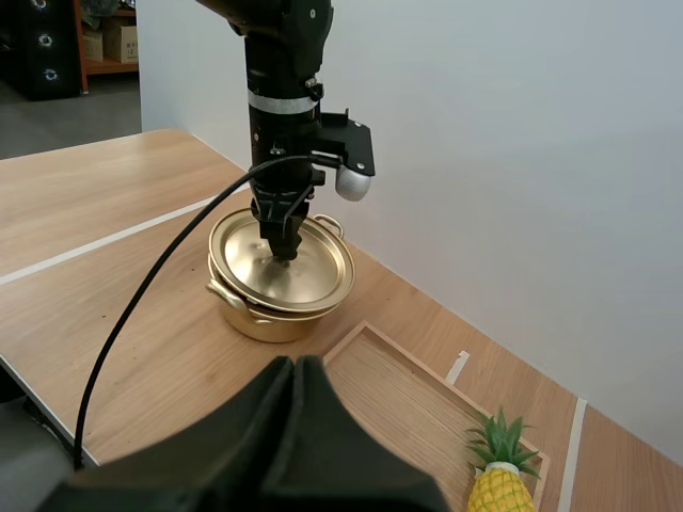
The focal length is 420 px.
the spot at column 442, row 476 camera depth: 42 cm
the spot at column 512, row 342 farther than the spot at column 82, row 427 by: 25 cm
the spot at column 512, row 342 to the spot at column 531, row 262 dist: 13 cm
